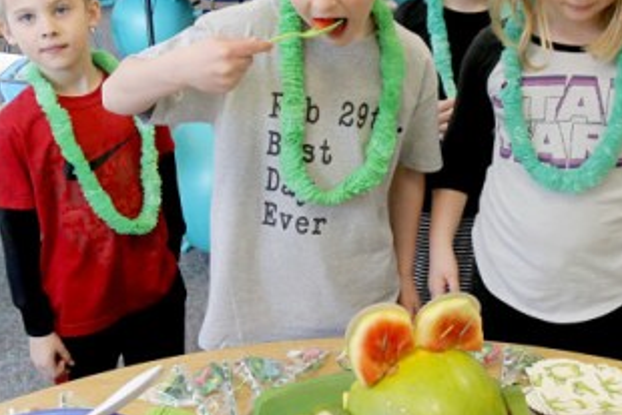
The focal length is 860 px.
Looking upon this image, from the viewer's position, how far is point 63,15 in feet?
6.20

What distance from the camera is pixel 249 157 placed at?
1.58 m

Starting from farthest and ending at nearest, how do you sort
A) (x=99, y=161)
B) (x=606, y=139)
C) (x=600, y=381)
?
(x=99, y=161), (x=606, y=139), (x=600, y=381)

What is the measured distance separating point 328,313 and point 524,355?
1.33 feet

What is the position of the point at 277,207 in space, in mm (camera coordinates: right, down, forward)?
(-59, -2, 1606)

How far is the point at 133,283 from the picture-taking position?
1978 millimetres

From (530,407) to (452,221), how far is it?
65 cm

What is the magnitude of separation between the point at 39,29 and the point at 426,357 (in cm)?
124

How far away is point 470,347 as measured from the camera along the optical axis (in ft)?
3.53

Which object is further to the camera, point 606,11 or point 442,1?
point 442,1

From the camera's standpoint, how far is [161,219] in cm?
202

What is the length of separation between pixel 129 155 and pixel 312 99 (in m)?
0.56

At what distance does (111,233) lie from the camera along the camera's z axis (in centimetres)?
192

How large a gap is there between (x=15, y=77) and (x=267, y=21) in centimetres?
164

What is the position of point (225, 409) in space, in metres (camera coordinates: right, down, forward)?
(-0.12, 0.29, 1.28)

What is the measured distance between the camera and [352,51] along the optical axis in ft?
5.14

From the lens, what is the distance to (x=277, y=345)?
1.45 metres

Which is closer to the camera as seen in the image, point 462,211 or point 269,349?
point 269,349

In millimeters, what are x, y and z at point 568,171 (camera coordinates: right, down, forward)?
(494, -70, 1617)

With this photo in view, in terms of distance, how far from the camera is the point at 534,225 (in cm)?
167

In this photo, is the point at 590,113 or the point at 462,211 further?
the point at 462,211

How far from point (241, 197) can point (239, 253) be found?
11 cm

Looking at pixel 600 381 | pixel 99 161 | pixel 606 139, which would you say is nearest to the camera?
pixel 600 381
